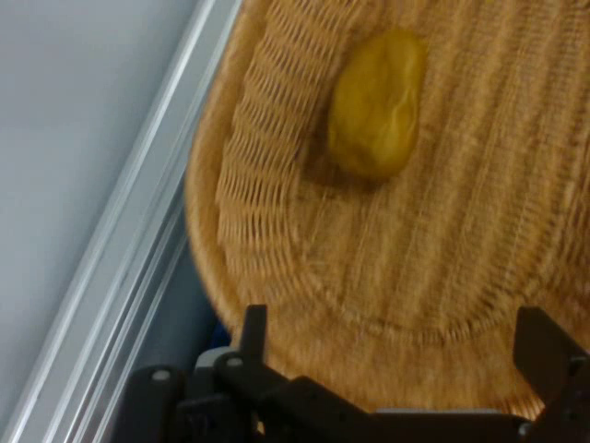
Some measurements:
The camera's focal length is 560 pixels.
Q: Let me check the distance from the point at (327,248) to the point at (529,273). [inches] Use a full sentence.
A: The distance from the point at (327,248) to the point at (529,273) is 4.7 in.
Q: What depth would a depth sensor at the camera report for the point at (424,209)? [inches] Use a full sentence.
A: Relative to the camera, the point at (424,209) sits at a depth of 13.5 in.
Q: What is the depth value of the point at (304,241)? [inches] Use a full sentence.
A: The camera is separated from the point at (304,241) by 14.0 in.
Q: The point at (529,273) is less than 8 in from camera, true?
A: no
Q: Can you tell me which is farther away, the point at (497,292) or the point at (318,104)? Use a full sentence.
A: Of the point at (497,292) and the point at (318,104), the one farther from the camera is the point at (318,104).
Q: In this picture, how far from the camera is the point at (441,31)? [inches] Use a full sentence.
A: Judging by eye, the point at (441,31) is 14.3 in from the camera.
